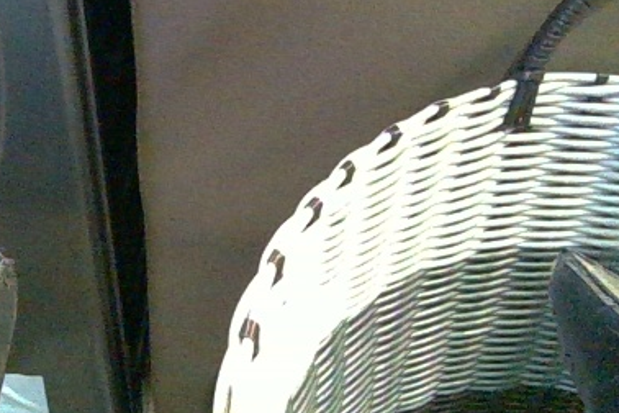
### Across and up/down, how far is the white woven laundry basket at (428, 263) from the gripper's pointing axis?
4.4 inches right, 7.2 inches down

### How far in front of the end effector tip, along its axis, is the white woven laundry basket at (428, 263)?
8.0 inches

